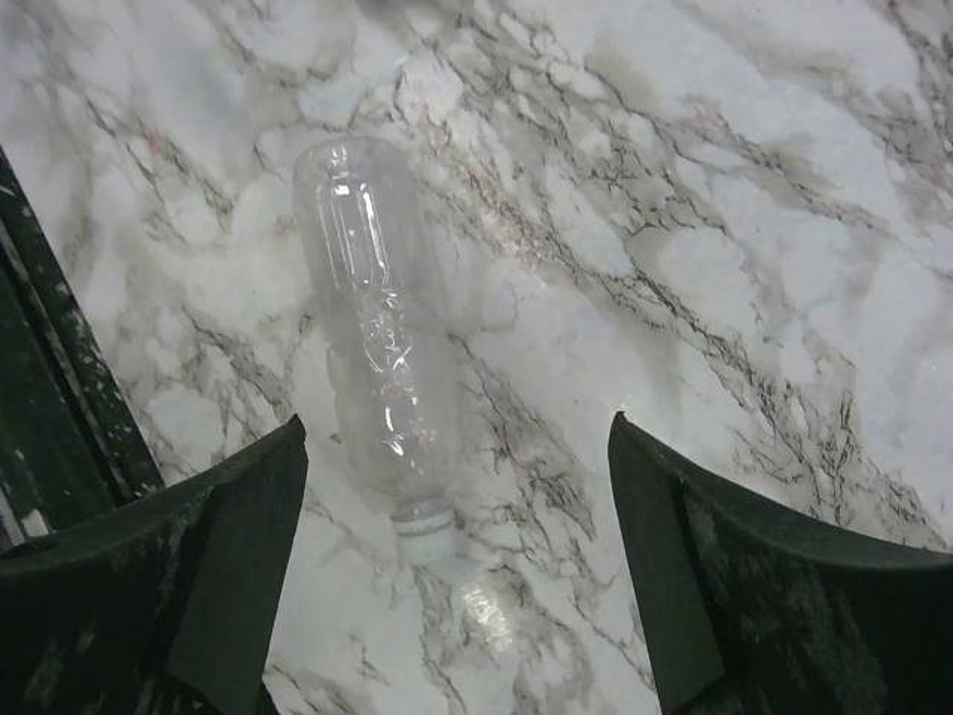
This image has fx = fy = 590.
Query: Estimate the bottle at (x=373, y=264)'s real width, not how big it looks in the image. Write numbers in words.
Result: seven centimetres
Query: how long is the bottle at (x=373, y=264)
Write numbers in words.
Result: twenty-five centimetres
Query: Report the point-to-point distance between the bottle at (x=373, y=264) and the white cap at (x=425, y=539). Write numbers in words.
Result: sixteen centimetres
